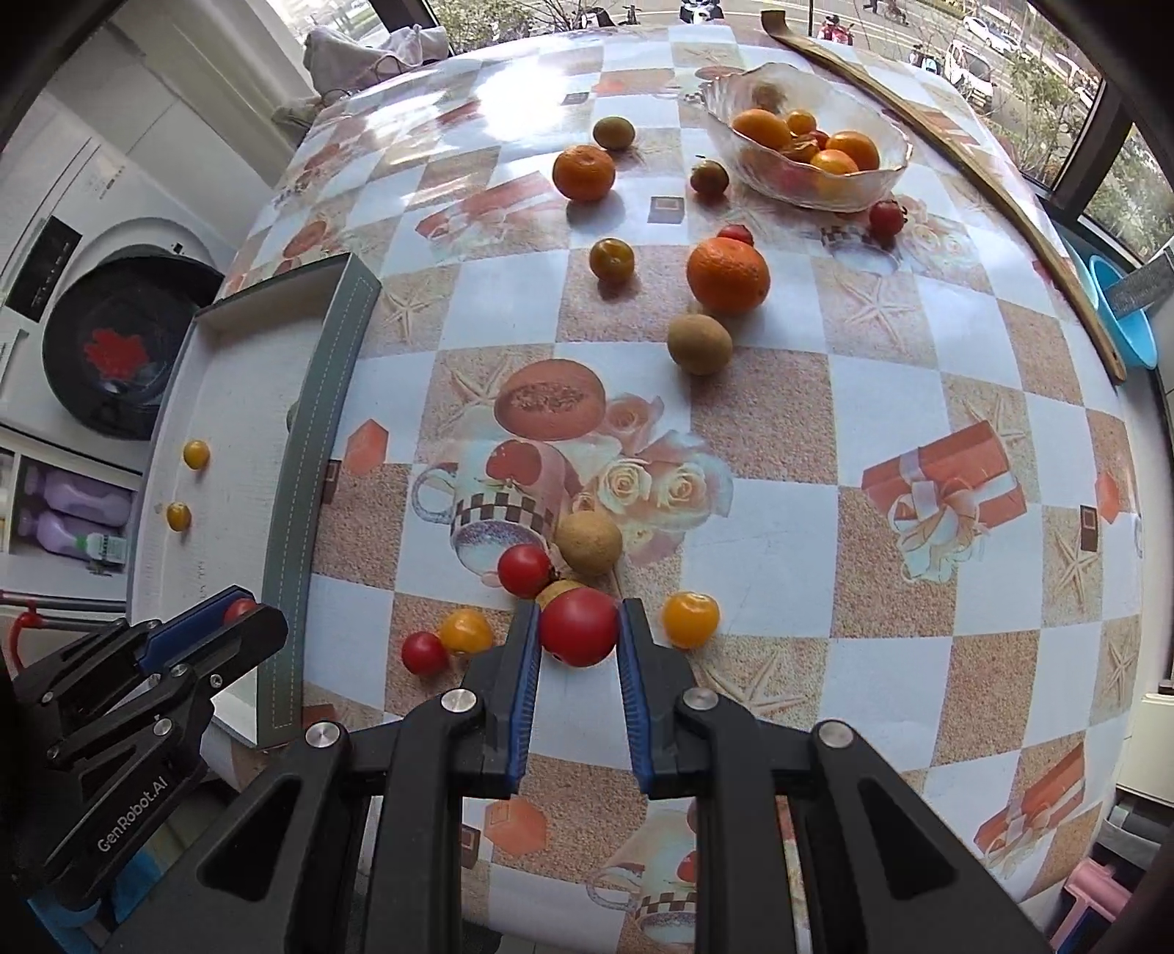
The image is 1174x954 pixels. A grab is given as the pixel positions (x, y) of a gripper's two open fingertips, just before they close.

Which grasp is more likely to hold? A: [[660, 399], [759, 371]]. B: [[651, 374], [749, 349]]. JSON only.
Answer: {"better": "B", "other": "slips"}

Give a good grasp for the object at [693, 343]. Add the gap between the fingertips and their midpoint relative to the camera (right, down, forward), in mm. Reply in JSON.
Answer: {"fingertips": [[643, 352], [754, 361]], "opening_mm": 50, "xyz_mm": [54, -64, 185]}

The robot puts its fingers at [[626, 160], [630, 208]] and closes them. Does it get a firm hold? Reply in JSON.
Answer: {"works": false, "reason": "slips"}

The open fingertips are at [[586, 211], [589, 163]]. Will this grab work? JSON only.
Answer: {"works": true}

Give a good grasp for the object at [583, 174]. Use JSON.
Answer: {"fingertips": [[542, 200], [635, 185]]}

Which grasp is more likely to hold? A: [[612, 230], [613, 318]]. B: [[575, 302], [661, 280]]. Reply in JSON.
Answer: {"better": "A", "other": "slips"}

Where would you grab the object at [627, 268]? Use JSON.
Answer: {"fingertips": [[571, 280], [656, 262]]}

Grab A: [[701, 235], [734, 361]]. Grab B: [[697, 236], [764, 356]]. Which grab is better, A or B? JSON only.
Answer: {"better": "B", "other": "blocked"}

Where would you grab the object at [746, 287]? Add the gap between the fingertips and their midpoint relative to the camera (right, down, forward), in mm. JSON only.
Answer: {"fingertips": [[666, 282], [789, 302]], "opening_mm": 60, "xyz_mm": [71, -98, 186]}

